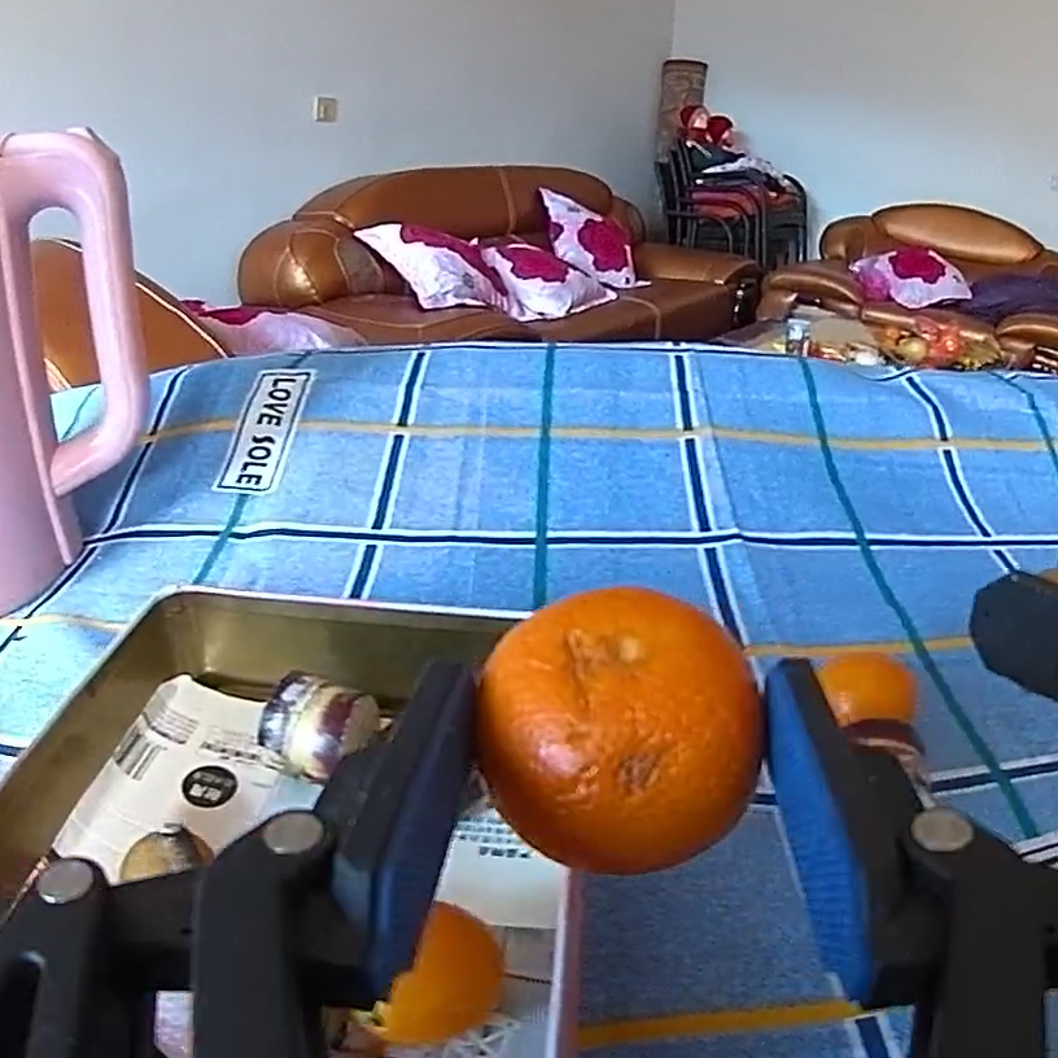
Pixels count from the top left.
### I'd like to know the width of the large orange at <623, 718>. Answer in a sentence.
I'd estimate 4.1 centimetres.

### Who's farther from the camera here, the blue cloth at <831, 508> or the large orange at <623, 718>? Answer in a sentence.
The blue cloth is the farther one.

